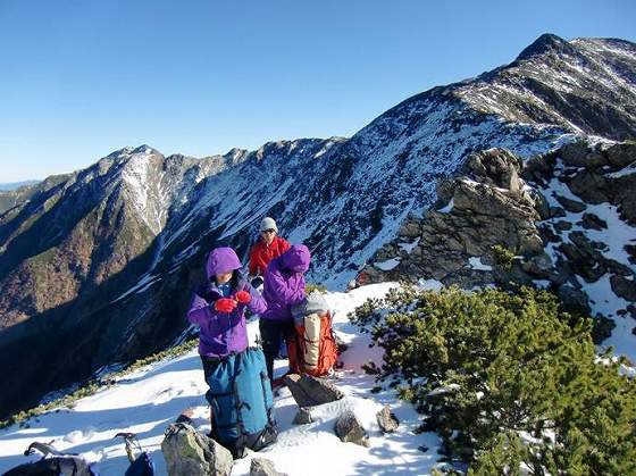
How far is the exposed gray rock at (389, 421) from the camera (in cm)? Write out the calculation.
Opposite edges: (379, 410), (394, 432)
True size ≈ 31.3 cm
Apparent size = √((394 - 379)² + (432 - 410)²) = 27 px
Focal length ≈ 460 px
Distance = focal length · true size / apparent size = 460 · 31.3 / 27 = 533.3 cm
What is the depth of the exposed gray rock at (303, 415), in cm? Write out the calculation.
Opposite edges: (292, 421), (312, 420)
True size ≈ 24.9 cm
Apparent size = √((312 - 292)² + (421 - 420)²) = 20 px
Distance = focal length · true size / apparent size = 460 · 24.9 / 20 = 572.7 cm
